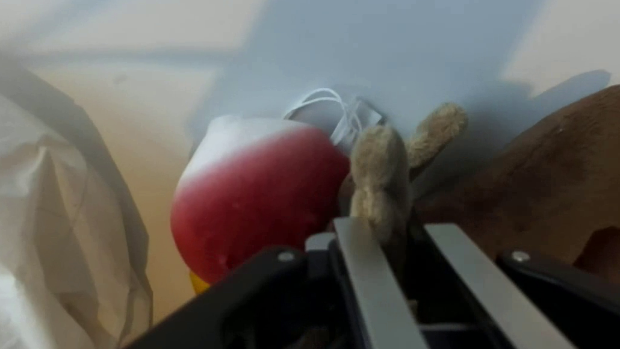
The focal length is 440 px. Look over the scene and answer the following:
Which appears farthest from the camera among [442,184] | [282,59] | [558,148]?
[442,184]

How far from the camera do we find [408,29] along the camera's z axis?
0.184 m

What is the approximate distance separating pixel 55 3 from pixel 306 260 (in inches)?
6.06

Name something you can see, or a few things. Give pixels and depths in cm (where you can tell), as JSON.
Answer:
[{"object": "white paper bag", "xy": [13, 206], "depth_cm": 16.9}, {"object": "looped white tag", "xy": [363, 118]}, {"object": "brown plush toy", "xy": [556, 182], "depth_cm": 17.1}]

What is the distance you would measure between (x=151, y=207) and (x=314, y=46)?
131 millimetres

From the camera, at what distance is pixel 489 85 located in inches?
7.80

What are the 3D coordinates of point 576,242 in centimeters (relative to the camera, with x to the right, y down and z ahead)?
(10.2, 2.6, 17.5)

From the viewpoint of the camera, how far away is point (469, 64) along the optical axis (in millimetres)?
193

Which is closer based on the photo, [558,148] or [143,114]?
[558,148]

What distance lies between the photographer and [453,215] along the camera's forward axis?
0.589 feet

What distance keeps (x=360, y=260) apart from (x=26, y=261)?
5.46 inches

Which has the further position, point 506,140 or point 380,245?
point 506,140

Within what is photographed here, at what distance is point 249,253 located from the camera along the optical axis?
0.177 m

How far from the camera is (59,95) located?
205 millimetres

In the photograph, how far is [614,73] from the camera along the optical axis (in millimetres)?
194

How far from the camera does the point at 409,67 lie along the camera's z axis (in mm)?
194

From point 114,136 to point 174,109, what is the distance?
0.036 meters

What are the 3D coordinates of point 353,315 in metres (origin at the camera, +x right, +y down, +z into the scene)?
(0.009, 0.029, 0.093)
